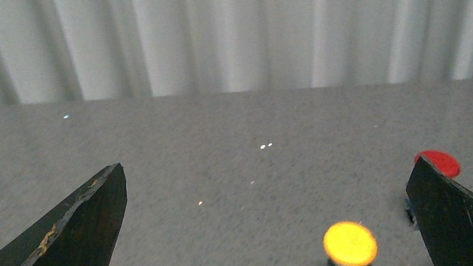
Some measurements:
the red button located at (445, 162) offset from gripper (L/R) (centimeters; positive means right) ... 19
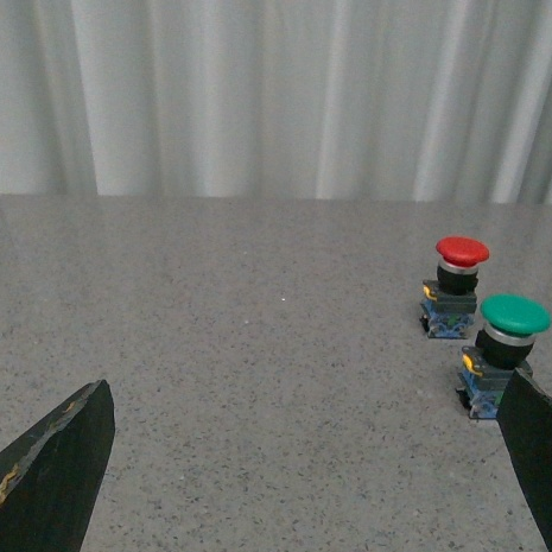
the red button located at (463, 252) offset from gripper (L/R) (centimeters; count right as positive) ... 14
